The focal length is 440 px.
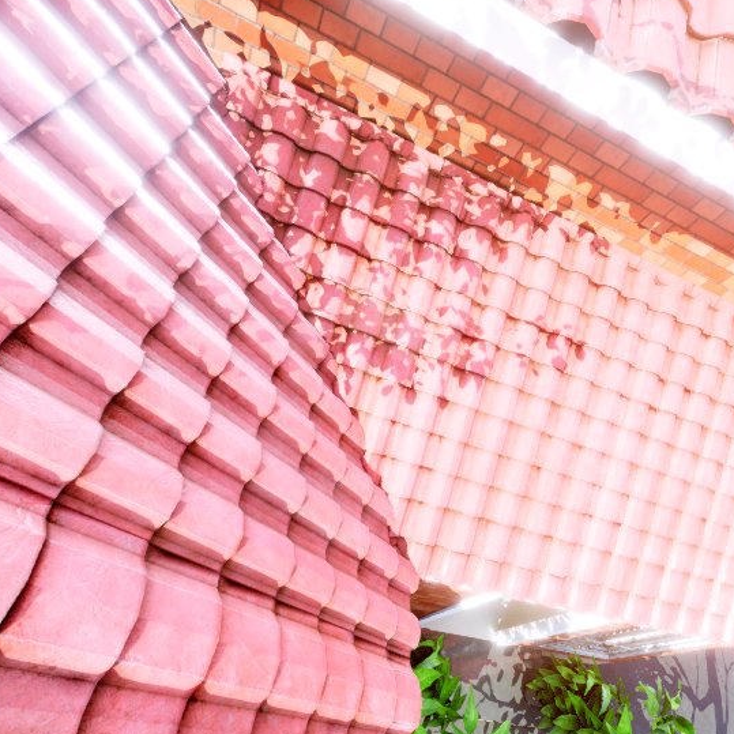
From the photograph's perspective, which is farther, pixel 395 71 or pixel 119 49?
pixel 395 71

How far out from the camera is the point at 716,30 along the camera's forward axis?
2672 mm

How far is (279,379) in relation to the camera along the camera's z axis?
270 cm

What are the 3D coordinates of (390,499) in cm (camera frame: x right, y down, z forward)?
(18, 105, 337)

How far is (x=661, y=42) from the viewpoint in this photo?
8.01 feet

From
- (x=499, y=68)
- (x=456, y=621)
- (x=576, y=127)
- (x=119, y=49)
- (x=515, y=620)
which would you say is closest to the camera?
(x=119, y=49)

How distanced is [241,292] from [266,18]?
1842 millimetres

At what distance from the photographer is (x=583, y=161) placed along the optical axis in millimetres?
3441

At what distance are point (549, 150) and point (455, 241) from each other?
0.91m

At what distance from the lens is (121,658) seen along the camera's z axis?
1.34 m

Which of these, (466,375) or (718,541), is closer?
(466,375)

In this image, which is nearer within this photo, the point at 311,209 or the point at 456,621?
the point at 311,209

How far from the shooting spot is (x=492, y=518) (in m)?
3.64

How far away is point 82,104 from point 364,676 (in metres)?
3.25

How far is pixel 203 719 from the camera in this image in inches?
61.8

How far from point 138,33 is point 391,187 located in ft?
5.82

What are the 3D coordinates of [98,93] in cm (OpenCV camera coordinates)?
(-122, -124, 203)

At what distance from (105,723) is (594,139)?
4.24 metres

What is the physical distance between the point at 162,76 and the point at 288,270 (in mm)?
1266

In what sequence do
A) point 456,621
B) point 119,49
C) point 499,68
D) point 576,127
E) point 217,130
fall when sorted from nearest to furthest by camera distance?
point 119,49 → point 217,130 → point 499,68 → point 576,127 → point 456,621

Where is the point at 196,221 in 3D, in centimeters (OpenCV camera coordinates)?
(-93, -78, 240)

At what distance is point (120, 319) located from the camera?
1.81 metres

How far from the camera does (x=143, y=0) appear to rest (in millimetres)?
2635
